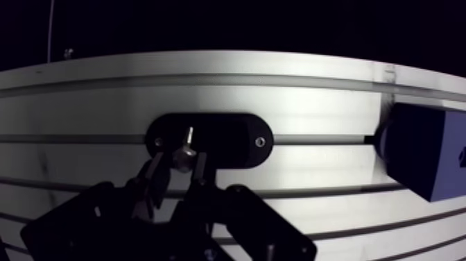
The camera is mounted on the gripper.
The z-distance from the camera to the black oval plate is 21.1 centimeters.
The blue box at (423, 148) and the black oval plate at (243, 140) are 15.4 centimeters apart.
